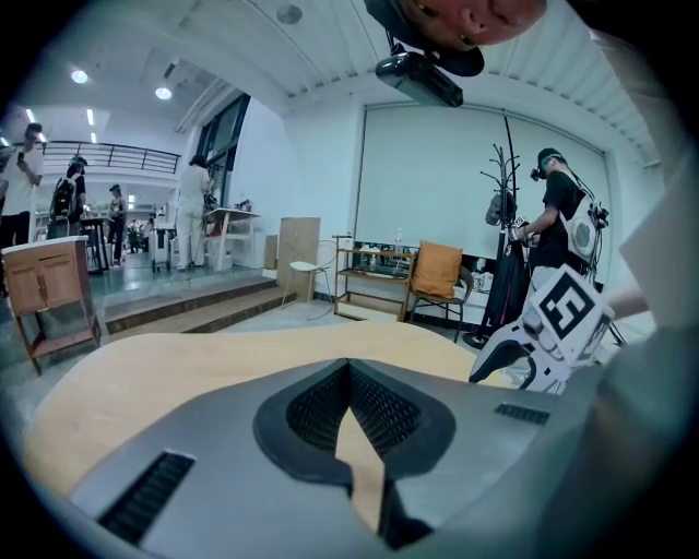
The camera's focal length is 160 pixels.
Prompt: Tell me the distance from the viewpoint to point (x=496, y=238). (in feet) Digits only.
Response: 4.3

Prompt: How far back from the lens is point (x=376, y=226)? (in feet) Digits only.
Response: 5.9

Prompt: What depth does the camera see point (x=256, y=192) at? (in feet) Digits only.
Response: 7.1

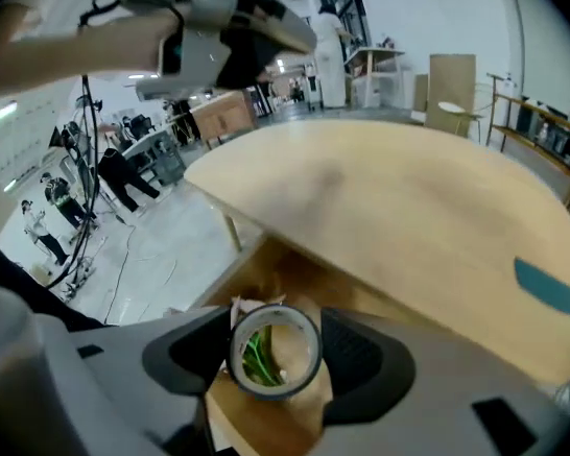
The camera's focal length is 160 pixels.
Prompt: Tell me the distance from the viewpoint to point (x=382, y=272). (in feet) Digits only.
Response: 0.3

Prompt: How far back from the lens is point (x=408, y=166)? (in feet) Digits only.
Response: 0.6

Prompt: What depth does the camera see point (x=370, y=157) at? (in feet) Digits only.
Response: 0.7

